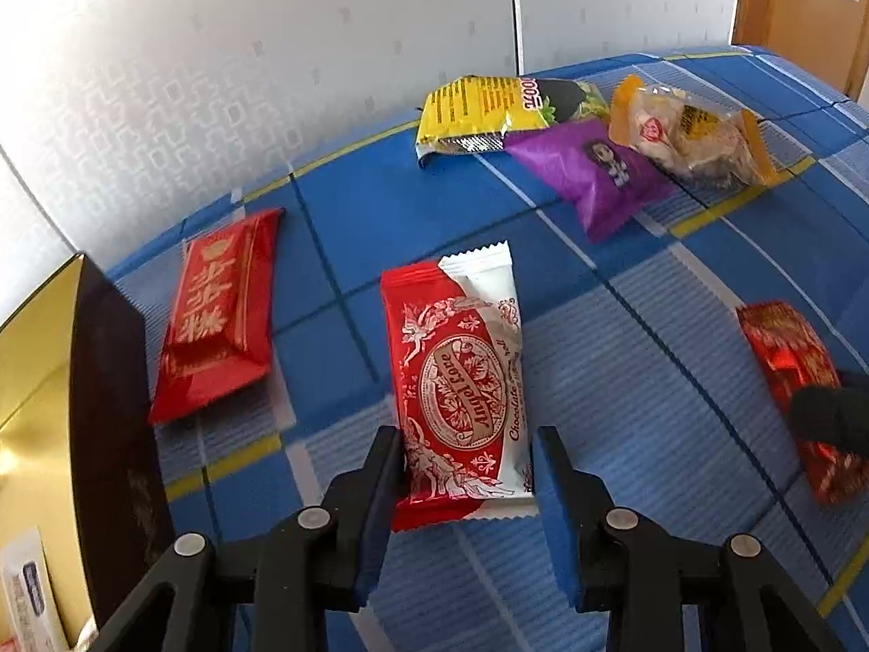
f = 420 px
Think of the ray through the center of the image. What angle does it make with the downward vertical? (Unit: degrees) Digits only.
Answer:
35
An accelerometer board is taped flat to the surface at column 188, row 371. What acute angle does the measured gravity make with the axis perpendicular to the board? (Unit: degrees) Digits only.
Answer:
7
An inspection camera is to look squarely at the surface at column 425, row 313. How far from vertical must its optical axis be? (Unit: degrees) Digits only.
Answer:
7
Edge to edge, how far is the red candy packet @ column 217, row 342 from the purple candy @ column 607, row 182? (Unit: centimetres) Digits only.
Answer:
11.7
